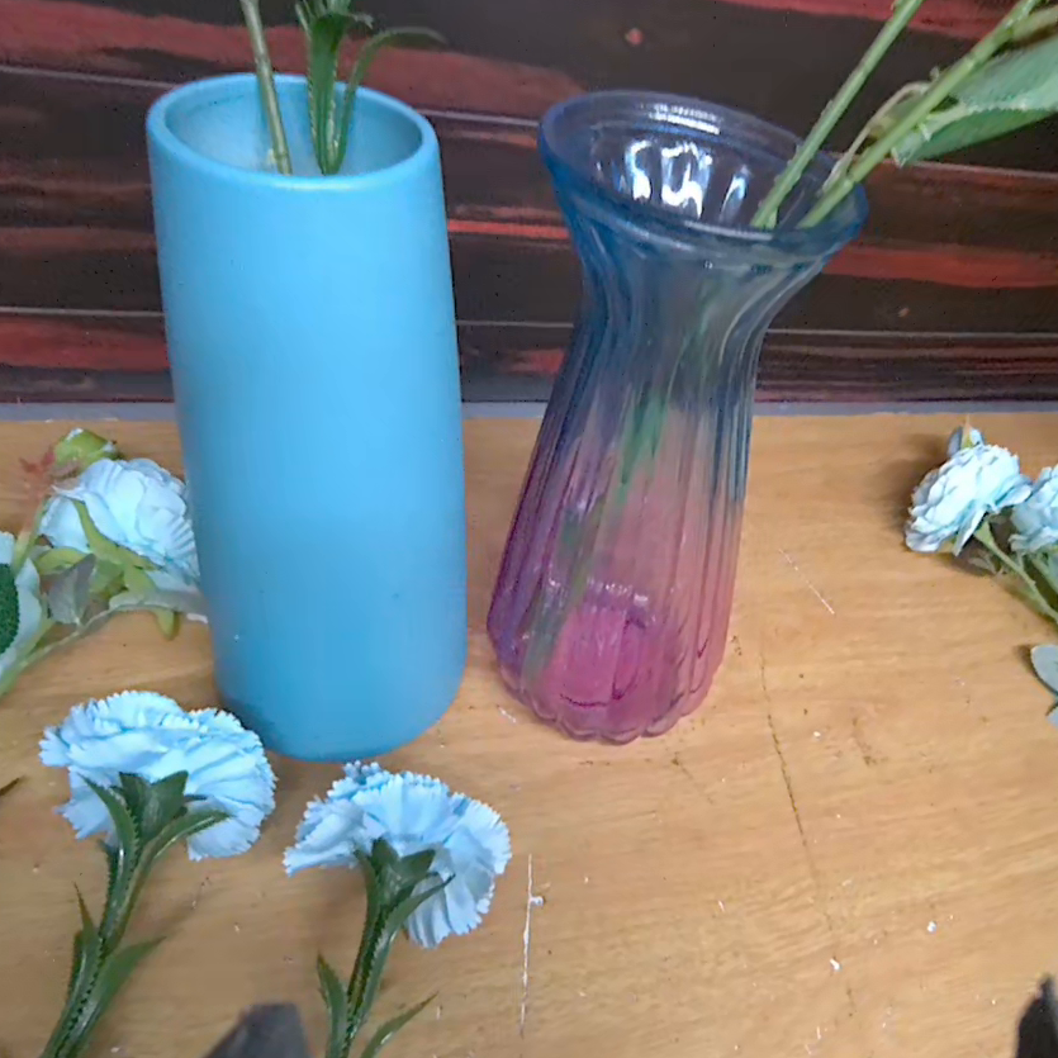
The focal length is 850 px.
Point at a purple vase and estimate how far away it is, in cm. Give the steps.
Location: (616, 525)
Edge pixels: (644, 736), (710, 104)
Span in the image = sqrt((710 - 644)^2 + (736 - 104)^2) = 635 px
True span: about 22.5 cm
Distance = focal length * true span / span in the image = 850 * 22.5 / 635 = 30.1 cm
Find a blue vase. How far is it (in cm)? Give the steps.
Location: (313, 421)
Edge pixels: (181, 427), (459, 401)
Span in the image = sqrt((459 - 181)^2 + (427 - 401)^2) = 279 px
True span: about 8.1 cm
Distance = focal length * true span / span in the image = 850 * 8.1 / 279 = 24.7 cm
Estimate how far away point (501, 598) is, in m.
0.347
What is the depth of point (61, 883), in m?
0.286
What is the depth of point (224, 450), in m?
0.249
